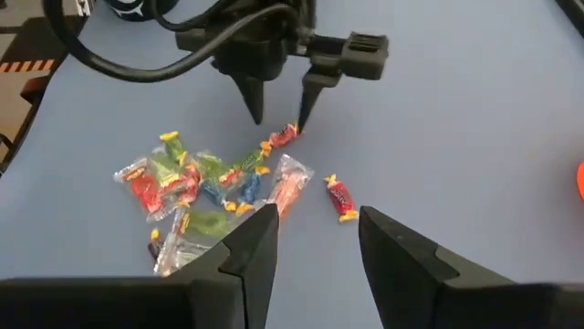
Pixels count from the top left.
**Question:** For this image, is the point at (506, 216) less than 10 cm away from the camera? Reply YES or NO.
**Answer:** NO

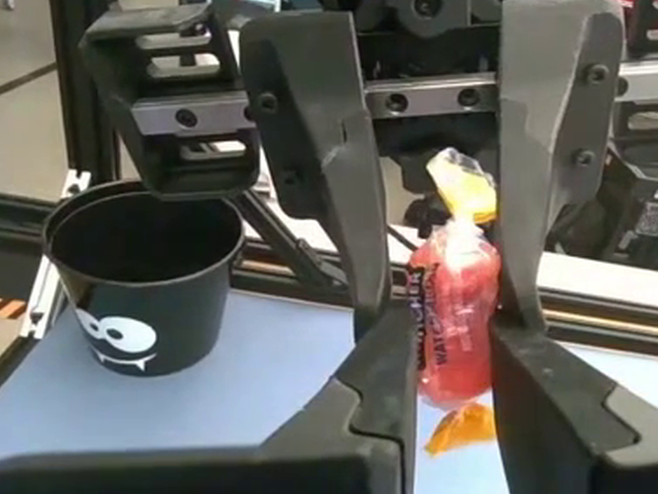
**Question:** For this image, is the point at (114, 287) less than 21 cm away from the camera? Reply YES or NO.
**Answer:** NO

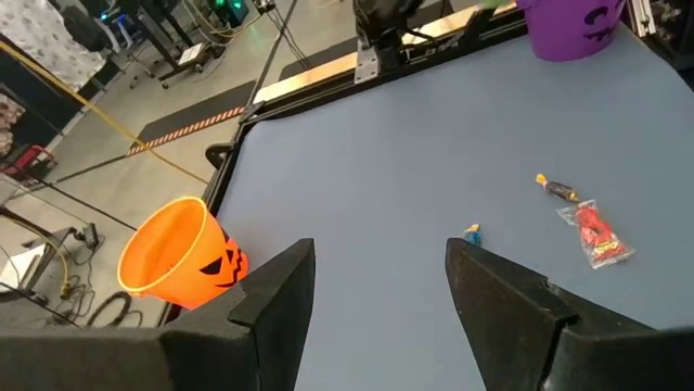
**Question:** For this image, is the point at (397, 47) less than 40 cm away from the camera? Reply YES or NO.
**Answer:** NO

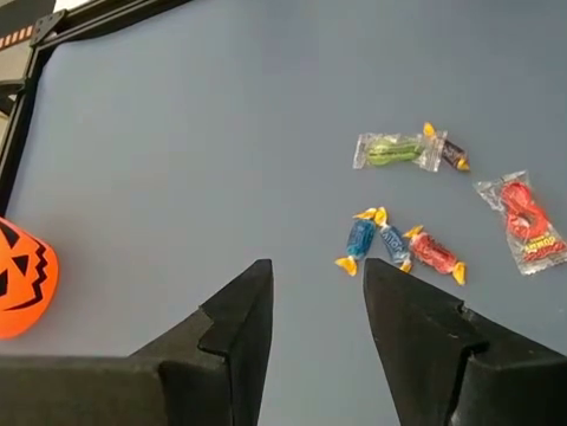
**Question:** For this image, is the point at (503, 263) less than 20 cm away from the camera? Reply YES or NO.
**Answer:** NO

